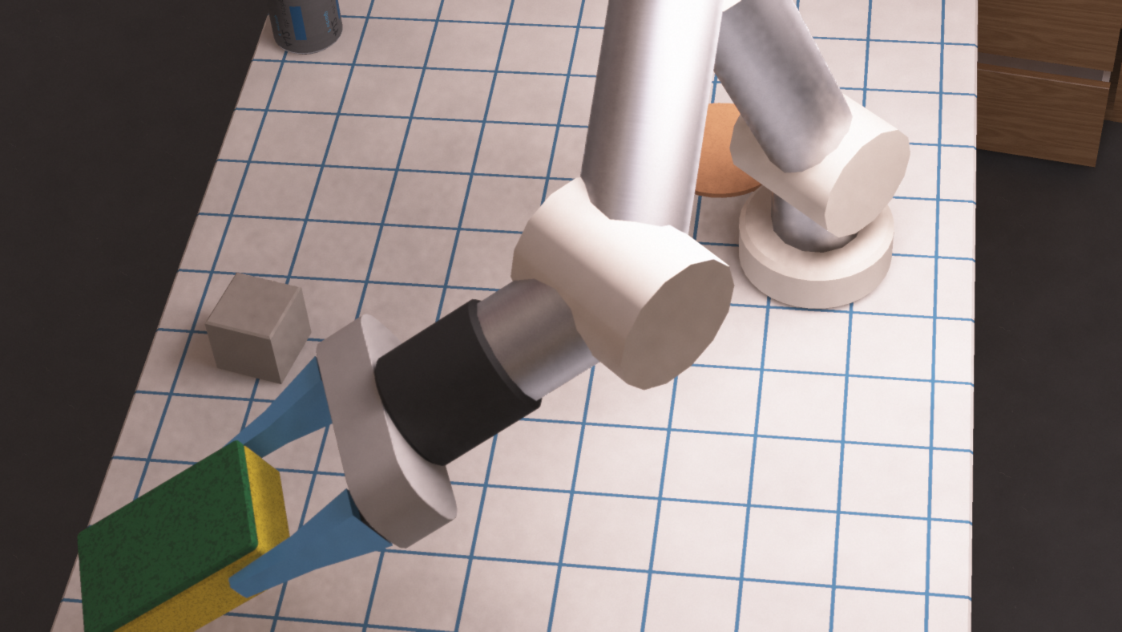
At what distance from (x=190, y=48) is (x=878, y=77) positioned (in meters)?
1.410

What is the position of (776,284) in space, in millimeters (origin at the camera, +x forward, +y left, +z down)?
(1372, -142, -21)

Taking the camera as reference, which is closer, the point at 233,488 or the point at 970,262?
the point at 233,488

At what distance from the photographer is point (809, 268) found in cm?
135.8

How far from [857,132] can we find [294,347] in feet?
1.281

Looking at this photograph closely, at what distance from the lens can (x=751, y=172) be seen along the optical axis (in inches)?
53.02

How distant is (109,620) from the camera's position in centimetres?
111.2

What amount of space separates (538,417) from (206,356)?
0.230 m

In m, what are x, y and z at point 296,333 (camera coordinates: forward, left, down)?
(1.369, 0.173, 0.011)

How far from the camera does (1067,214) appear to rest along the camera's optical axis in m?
2.437

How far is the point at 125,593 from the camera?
1116 mm

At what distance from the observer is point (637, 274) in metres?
1.026

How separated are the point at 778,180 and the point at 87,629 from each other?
1.669 feet

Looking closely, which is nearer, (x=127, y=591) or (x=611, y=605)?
(x=127, y=591)

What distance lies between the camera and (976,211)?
2449 millimetres

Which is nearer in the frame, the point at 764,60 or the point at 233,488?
the point at 233,488

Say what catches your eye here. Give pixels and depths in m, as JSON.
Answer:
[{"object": "block", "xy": [258, 327], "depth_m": 1.336}]

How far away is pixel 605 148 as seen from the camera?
1.060m
